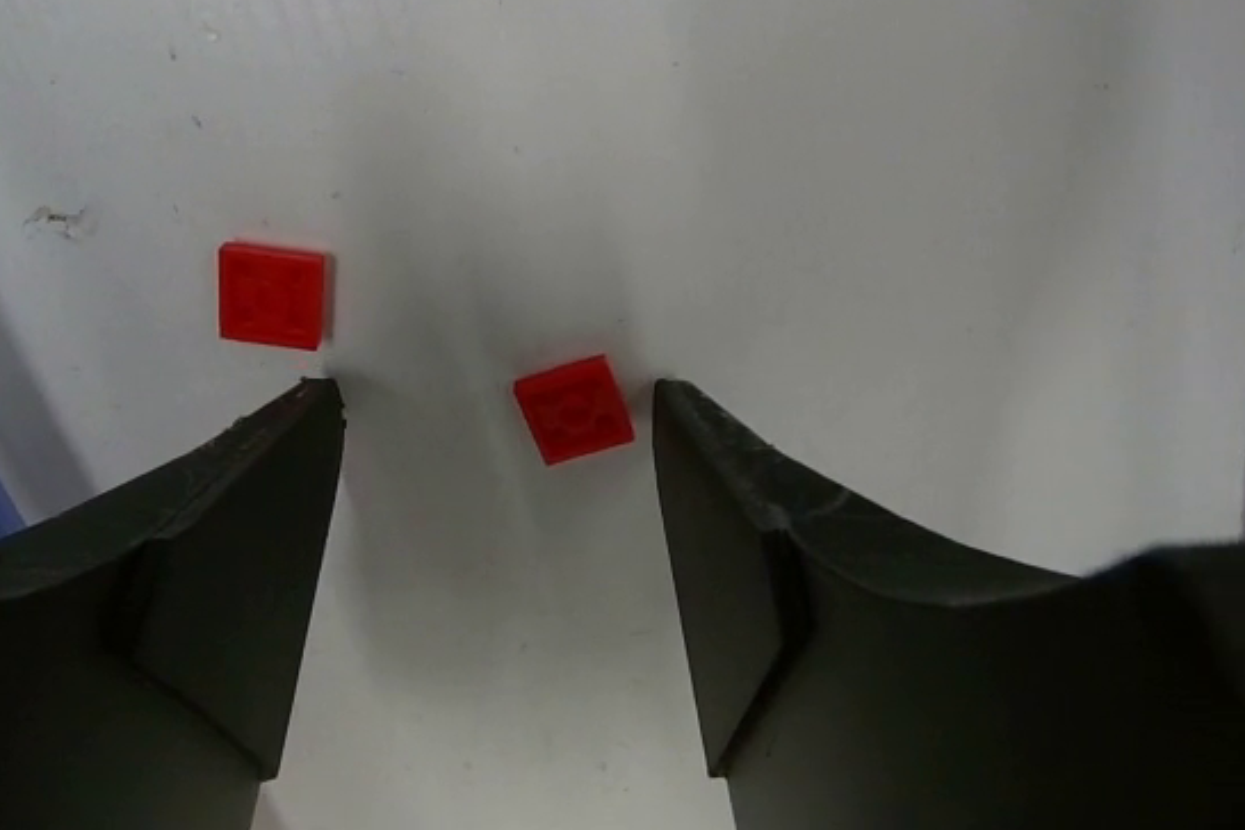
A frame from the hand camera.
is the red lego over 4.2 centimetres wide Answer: nope
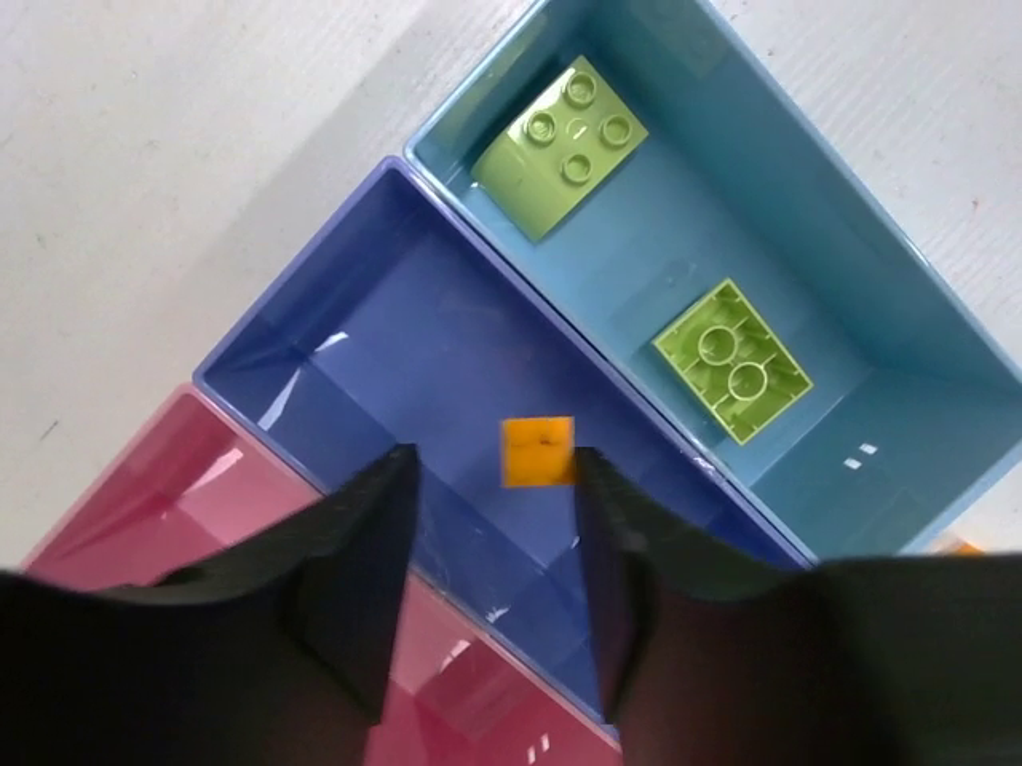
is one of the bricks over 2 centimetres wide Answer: yep
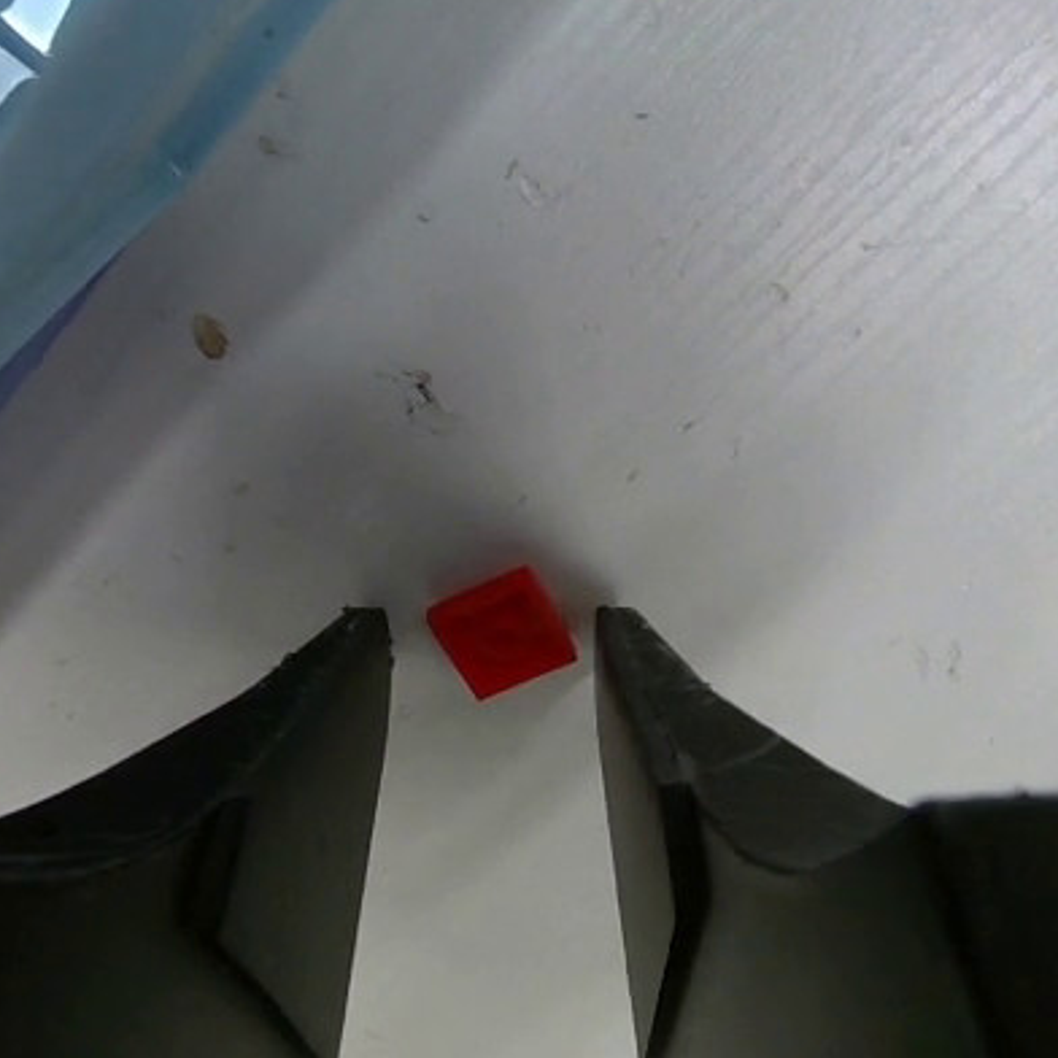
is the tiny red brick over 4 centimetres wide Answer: nope
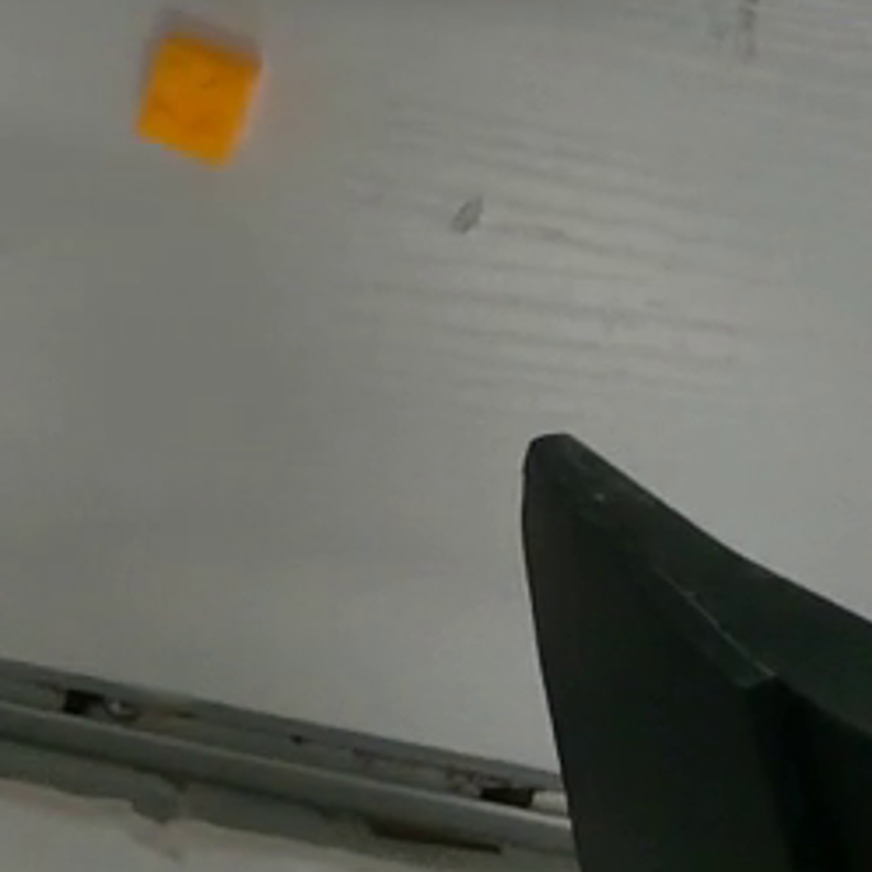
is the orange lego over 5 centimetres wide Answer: nope
